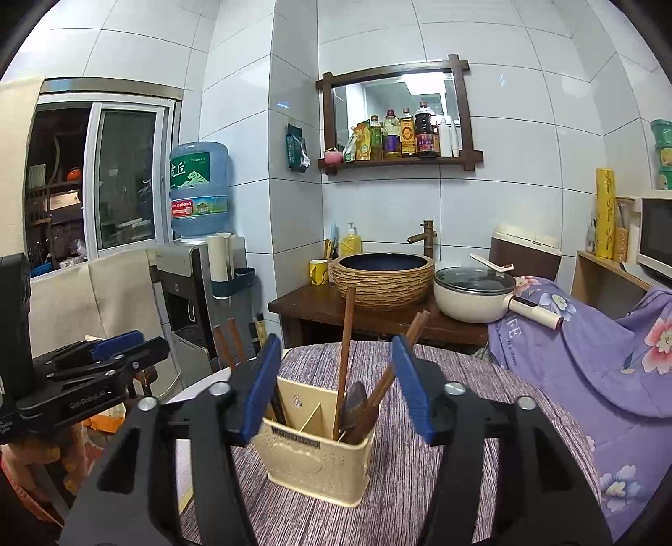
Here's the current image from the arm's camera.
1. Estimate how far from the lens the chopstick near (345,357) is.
~0.219 metres
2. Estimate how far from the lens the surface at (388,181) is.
~1.131 metres
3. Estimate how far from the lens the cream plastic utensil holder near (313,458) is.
~0.207 metres
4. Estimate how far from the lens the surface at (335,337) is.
~1.131 metres
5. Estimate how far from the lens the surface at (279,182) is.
~0.997 metres
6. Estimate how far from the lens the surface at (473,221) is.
~0.999 metres
